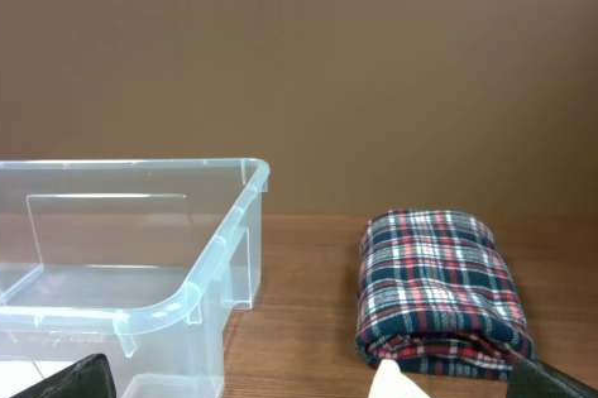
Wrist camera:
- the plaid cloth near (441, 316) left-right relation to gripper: right
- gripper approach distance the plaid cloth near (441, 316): 19.3 cm
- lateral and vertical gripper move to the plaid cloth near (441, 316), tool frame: right by 9.4 cm, down by 12.8 cm
